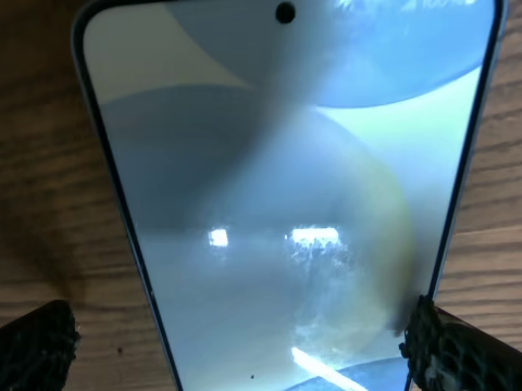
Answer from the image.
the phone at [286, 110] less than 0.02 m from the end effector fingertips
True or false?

False.

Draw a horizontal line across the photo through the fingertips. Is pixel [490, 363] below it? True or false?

True.

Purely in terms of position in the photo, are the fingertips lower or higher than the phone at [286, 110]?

Lower.

